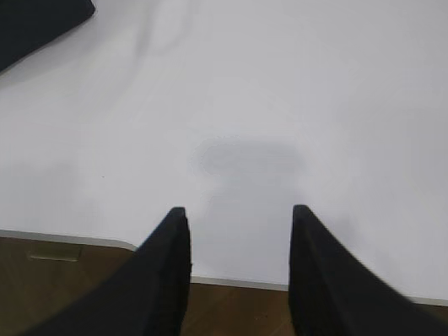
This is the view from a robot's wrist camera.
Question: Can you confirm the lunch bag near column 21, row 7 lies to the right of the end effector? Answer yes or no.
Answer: no

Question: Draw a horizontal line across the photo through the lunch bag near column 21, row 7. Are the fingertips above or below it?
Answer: below

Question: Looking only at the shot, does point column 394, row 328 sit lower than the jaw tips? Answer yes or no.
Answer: yes

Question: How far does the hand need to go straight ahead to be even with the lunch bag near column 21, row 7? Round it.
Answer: roughly 35 cm

